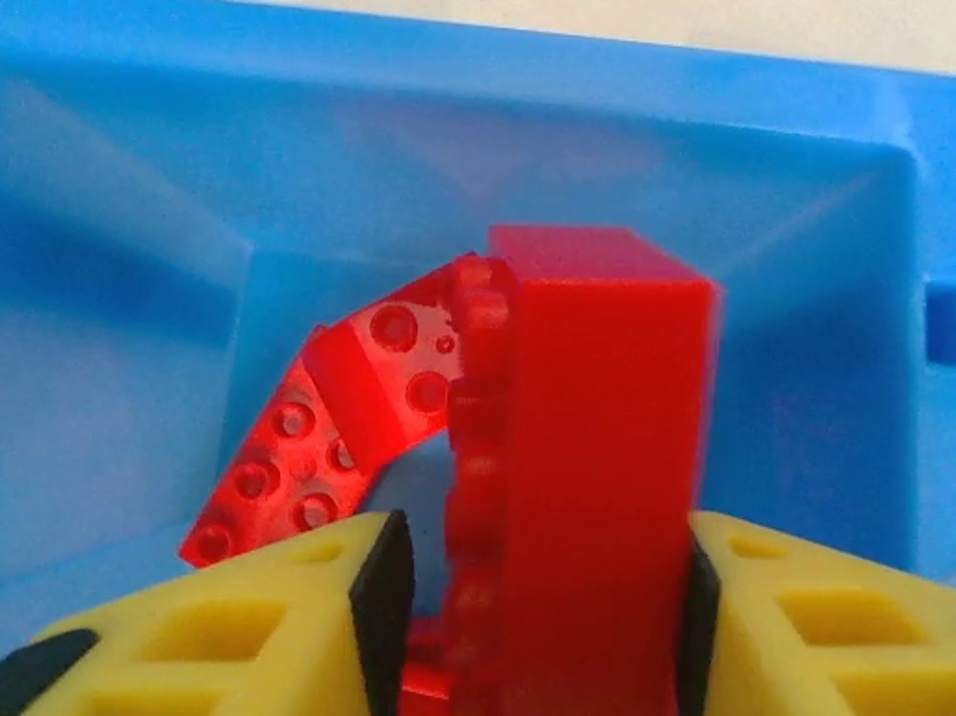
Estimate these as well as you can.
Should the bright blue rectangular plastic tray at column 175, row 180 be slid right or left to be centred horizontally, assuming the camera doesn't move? right
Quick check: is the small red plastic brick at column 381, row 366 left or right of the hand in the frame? left
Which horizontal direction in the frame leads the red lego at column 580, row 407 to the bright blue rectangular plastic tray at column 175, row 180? left
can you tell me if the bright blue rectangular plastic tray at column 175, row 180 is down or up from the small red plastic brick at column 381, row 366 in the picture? up
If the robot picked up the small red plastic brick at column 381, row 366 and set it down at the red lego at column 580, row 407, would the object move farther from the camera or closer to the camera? closer
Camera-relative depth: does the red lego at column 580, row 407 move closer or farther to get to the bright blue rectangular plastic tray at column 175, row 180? farther
